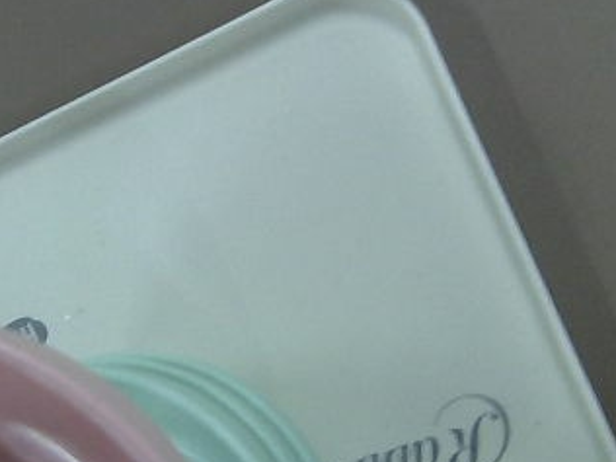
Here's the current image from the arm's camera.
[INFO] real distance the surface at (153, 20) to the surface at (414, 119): 0.110 m
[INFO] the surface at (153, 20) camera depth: 0.350 m
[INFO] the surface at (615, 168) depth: 0.314 m
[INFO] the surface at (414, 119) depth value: 0.325 m
